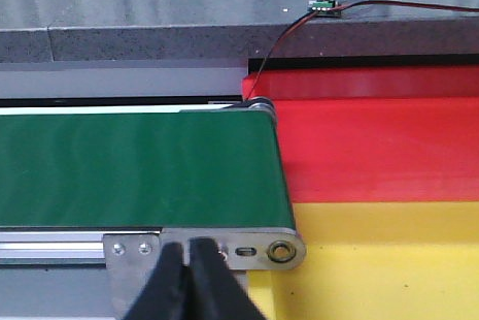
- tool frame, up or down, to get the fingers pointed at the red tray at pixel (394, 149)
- In the gripper's frame, the vertical direction toward the red tray at pixel (394, 149) is down.
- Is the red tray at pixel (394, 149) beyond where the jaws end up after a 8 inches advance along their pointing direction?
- yes
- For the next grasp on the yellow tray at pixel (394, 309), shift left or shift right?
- Hmm, right.
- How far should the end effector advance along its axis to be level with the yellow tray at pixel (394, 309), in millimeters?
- Around 163 millimeters forward.
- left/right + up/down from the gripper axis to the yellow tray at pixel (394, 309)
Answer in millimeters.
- It's 126 millimeters right and 137 millimeters down in the gripper's frame.
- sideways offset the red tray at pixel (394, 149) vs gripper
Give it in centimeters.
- Should be 19.2 centimeters right.
